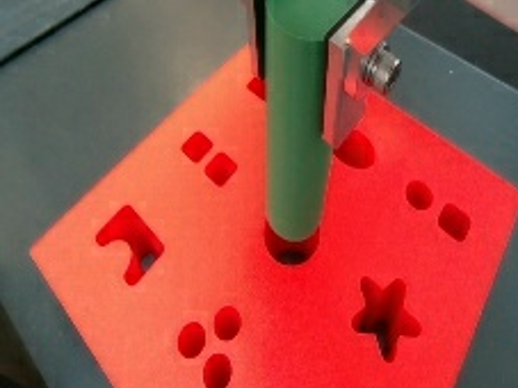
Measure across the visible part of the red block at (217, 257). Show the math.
True size: about 24.5 cm
Opposite edges: (76, 205), (465, 349)
Size in the image = sqrt((465 - 76)^2 + (349 - 205)^2) = 415 px
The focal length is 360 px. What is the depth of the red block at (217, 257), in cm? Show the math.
Depth = focal length * true size / size in the image = 360 * 24.5 / 415 = 21.3 cm
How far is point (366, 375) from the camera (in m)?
0.184
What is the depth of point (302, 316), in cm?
19.9
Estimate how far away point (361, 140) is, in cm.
26.6
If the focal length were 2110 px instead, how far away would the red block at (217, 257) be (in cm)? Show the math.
Depth = focal length * true size / size in the image = 2110 * 24.5 / 415 = 124.6 cm
